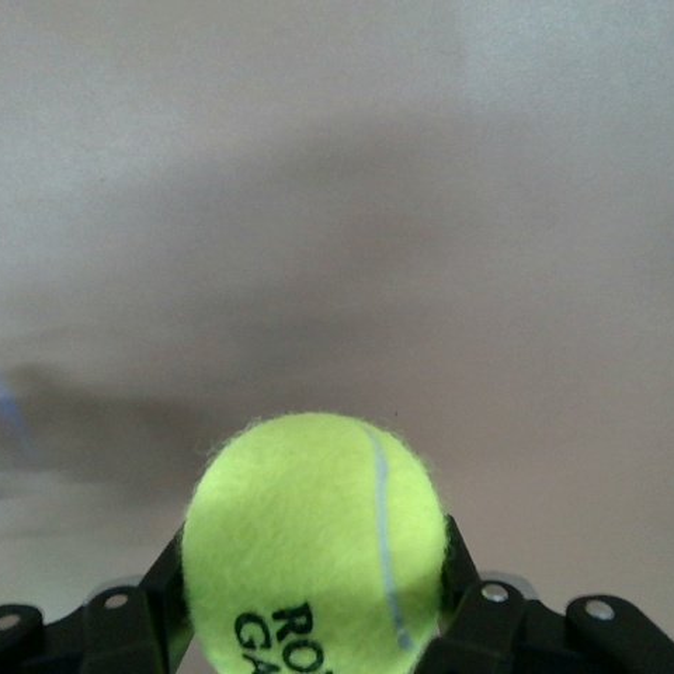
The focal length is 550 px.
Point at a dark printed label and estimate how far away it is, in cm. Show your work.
Pixel: (275, 642)
Endpoints: (243, 650), (314, 638)
Span in pixels = √((314 - 243)² + (650 - 638)²) = 72 px
True span ≈ 1.4 cm
Depth = focal length × true span / span in pixels = 550 × 1.4 / 72 = 10.7 cm
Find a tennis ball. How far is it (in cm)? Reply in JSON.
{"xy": [313, 541], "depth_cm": 10.5}
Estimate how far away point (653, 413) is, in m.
0.380
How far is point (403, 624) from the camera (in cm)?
10.9
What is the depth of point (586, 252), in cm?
34.1
